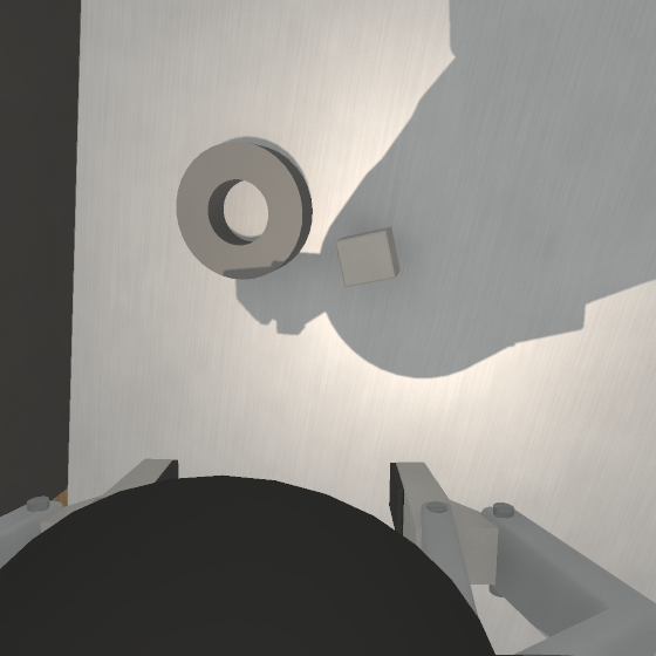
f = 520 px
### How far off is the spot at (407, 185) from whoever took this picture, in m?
approx. 0.255 meters

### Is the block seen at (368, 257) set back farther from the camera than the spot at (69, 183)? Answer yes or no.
no

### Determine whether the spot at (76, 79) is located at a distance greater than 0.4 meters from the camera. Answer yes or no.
yes

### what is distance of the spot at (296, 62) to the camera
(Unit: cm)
approx. 25.2 centimeters

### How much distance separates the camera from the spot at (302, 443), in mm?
approx. 305 millimeters

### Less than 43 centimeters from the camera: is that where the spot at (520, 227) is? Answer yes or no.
yes

